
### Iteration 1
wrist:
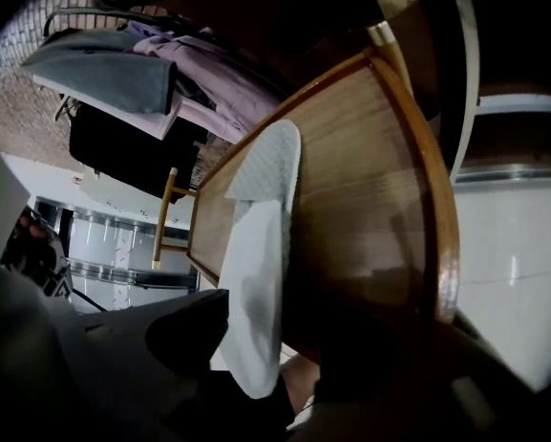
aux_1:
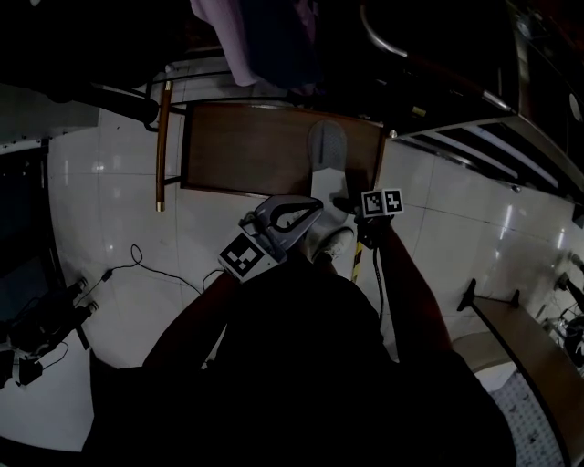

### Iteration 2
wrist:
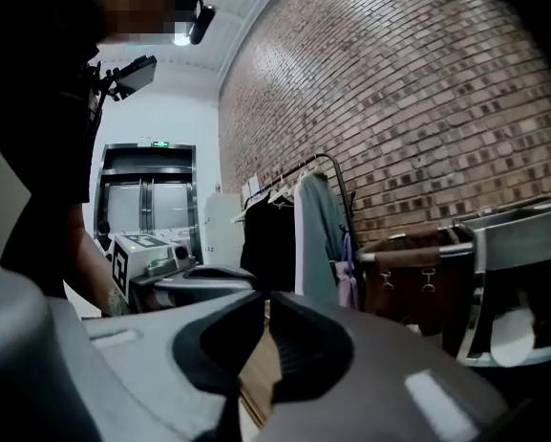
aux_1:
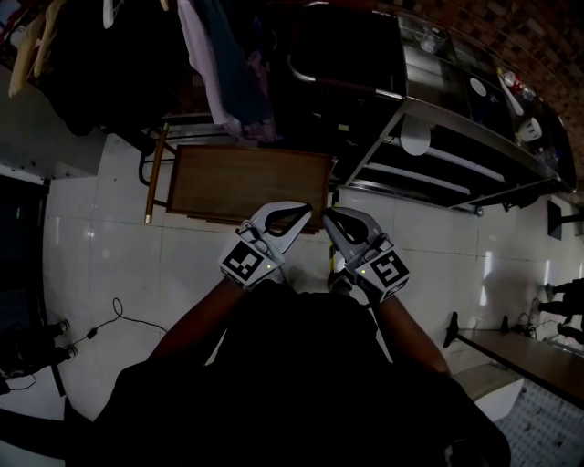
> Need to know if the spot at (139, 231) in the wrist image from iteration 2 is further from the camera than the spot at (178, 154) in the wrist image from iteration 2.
no
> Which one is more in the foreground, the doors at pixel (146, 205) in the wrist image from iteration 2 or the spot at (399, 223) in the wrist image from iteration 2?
the spot at (399, 223) in the wrist image from iteration 2
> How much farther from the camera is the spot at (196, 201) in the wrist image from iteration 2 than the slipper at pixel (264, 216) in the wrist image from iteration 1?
244.8 cm
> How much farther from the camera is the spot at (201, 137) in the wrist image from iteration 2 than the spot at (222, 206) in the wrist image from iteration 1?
245.8 cm
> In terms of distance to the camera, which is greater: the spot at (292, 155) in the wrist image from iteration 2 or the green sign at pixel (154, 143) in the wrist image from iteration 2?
the green sign at pixel (154, 143) in the wrist image from iteration 2
